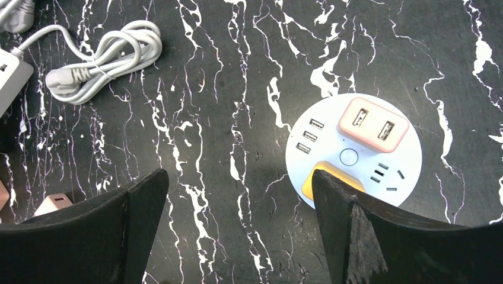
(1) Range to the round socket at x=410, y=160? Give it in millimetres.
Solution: It's roughly 202 mm from the lens.
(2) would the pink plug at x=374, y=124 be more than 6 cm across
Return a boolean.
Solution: false
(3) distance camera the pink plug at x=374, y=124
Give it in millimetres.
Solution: About 169 mm.
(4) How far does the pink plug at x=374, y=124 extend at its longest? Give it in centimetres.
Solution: That's around 4.0 cm.
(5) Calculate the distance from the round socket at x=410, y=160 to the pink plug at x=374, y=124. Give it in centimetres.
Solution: 6.1 cm
